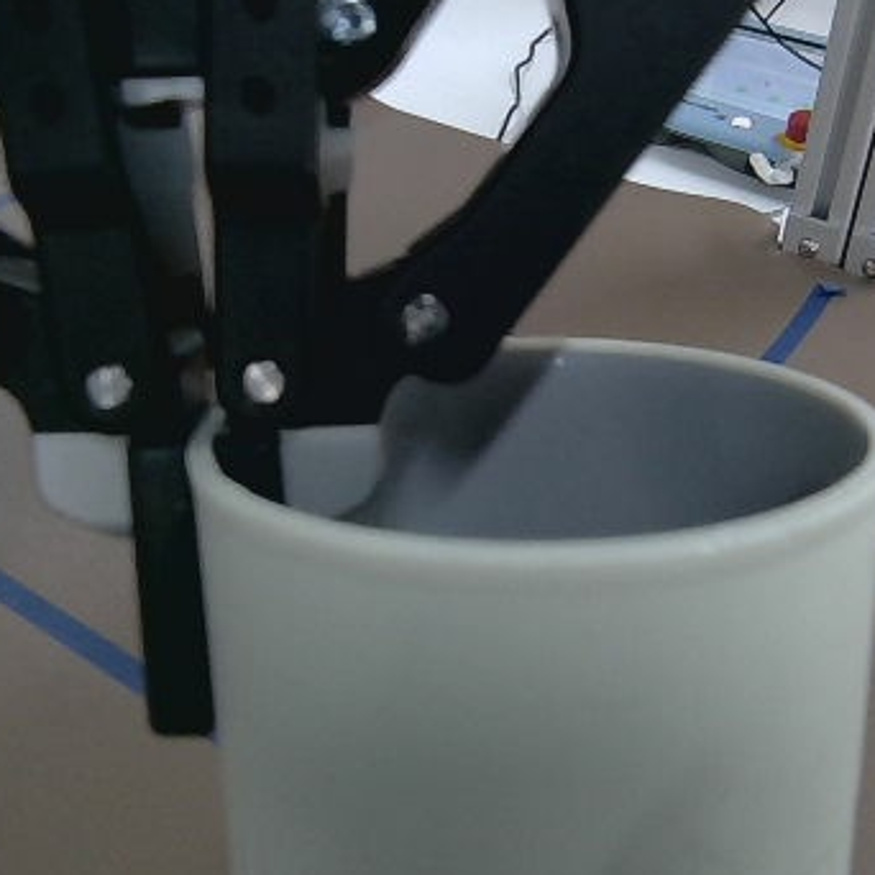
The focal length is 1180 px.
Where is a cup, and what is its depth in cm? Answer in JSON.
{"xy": [541, 635], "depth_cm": 10.6}
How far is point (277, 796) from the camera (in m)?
0.122
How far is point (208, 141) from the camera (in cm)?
11.9
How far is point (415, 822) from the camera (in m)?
0.113
